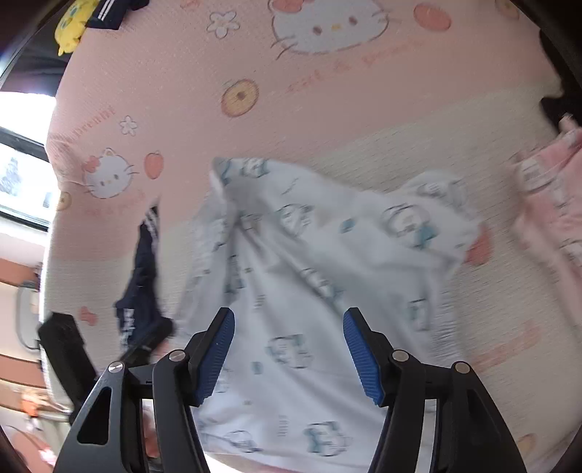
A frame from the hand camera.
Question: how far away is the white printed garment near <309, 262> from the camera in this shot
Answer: Depth: 197 mm.

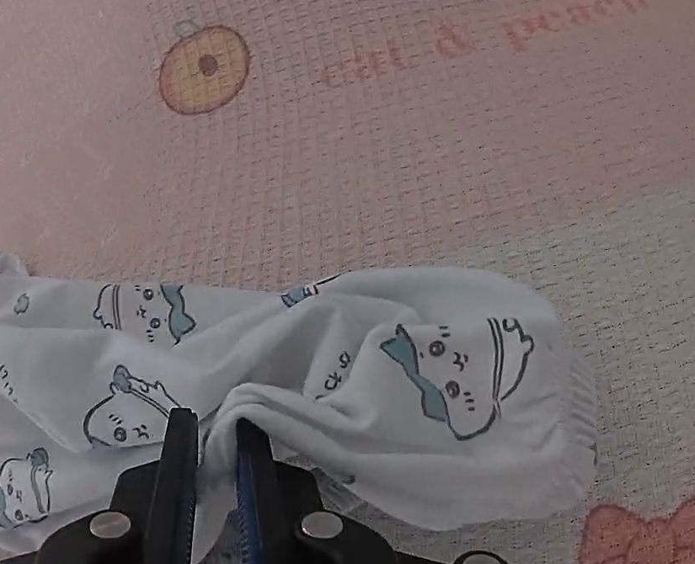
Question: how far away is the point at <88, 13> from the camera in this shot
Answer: Depth: 316 mm.

